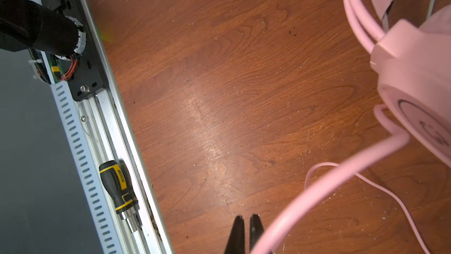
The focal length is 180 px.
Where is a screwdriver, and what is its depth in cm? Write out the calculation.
Position in the image: (111, 175)
Opposite edges: (105, 162), (135, 231)
Apparent span = sqrt((135 - 105)^2 + (231 - 162)^2) = 75 px
Real span: about 11.9 cm
Depth = focal length * real span / apparent span = 180 * 11.9 / 75 = 28.6 cm
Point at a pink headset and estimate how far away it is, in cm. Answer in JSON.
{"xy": [443, 65], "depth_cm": 8.2}
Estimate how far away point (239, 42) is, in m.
0.276
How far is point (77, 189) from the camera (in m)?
0.333
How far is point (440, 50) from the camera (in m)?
0.084
